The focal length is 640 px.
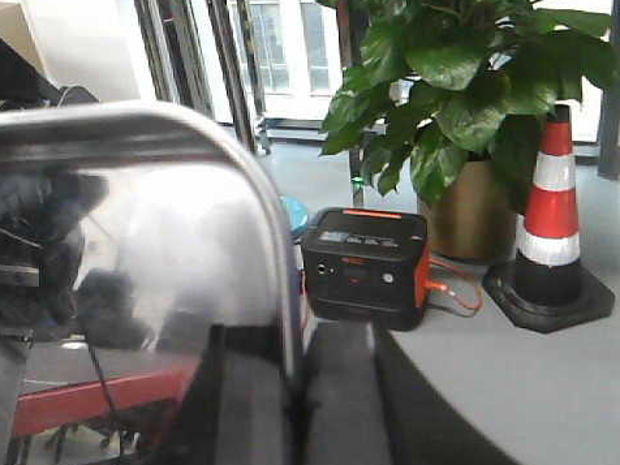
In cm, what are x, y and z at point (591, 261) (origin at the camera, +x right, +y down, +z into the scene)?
(76.8, 7.6, 181.2)

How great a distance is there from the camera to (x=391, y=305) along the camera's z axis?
5.313 ft

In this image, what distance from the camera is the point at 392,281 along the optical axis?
1582mm

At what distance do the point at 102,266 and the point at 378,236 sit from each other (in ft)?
4.79

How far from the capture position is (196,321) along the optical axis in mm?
157

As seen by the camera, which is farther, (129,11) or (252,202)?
(129,11)

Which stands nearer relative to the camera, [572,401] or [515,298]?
[572,401]

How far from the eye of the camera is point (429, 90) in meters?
1.66

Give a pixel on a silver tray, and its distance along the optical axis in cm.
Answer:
(130, 225), 15.8 cm

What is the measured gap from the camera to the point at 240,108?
1.93 m

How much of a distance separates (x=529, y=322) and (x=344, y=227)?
19.89 inches

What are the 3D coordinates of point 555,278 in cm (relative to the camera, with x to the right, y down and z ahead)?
(59.5, 10.9, 161.0)

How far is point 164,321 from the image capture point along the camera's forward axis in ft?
0.56

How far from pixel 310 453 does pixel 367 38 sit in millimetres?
1518

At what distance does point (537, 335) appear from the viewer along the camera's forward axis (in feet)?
5.29

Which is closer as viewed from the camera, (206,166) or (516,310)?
(206,166)

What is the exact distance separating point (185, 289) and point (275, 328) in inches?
1.84

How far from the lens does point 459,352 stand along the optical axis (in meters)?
1.59
